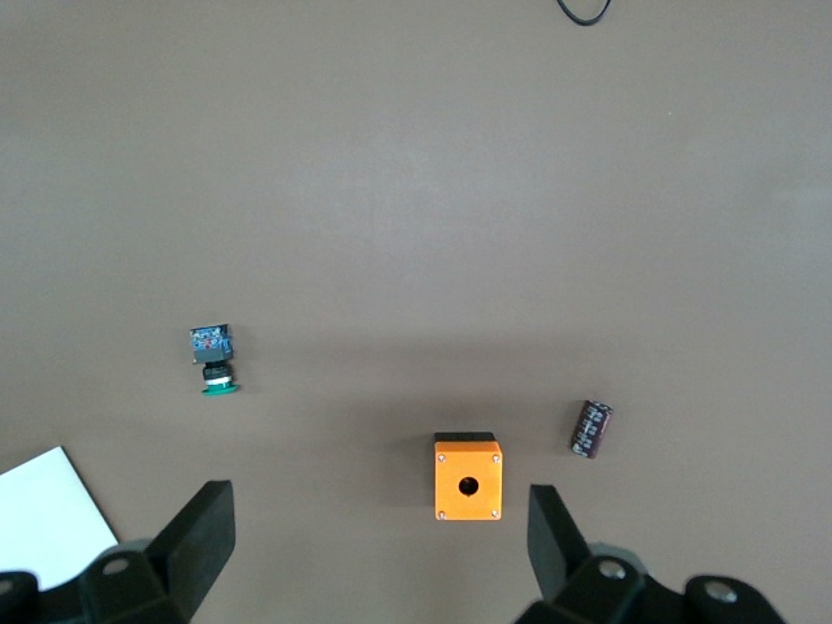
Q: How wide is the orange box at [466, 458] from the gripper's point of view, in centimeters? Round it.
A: About 7 centimeters
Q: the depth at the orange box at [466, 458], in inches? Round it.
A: About 21 inches
